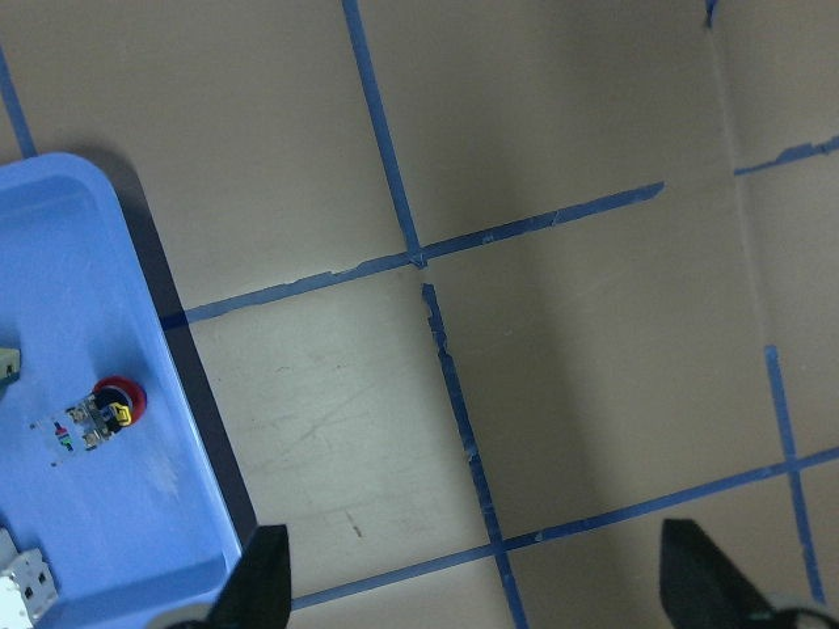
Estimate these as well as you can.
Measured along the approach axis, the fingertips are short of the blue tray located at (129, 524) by 281 mm.
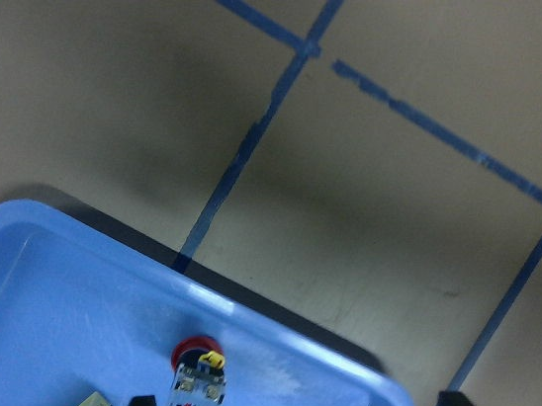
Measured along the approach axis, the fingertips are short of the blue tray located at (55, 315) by 125 mm.
